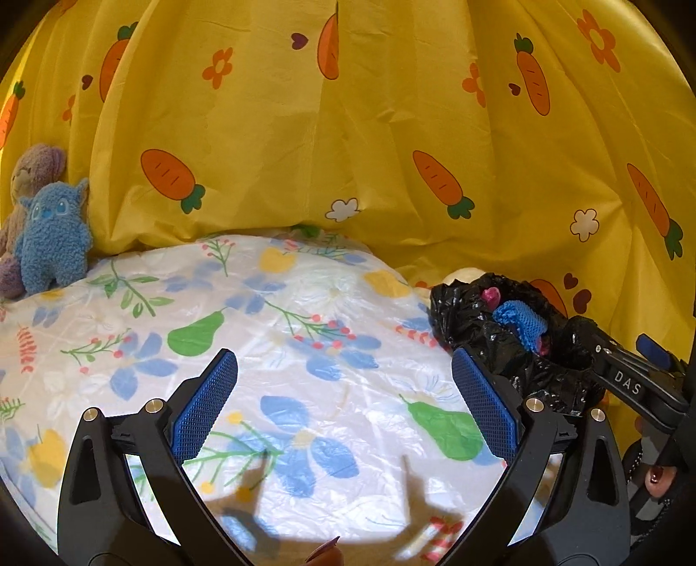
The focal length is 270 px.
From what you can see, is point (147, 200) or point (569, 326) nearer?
point (569, 326)

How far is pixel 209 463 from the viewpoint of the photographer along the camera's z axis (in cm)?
14.4

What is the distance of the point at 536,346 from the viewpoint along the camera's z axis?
0.24 metres

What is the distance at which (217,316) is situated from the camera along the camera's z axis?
309 millimetres

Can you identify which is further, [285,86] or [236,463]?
[285,86]

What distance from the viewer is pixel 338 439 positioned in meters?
0.19

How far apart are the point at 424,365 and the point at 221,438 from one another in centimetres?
22.5

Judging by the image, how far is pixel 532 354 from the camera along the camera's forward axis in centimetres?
22.7

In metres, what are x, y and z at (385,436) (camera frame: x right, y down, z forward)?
(0.035, 0.137, 0.196)

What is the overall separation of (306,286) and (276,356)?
0.459 feet

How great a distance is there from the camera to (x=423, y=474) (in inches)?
6.37

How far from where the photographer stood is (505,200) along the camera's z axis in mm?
449

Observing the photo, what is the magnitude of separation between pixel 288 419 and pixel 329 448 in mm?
44

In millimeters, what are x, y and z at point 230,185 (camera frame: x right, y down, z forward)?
(-204, -164, 421)

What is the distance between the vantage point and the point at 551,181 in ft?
1.25

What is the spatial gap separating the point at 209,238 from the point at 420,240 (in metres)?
0.47

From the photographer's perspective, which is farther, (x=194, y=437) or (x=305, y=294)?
(x=305, y=294)

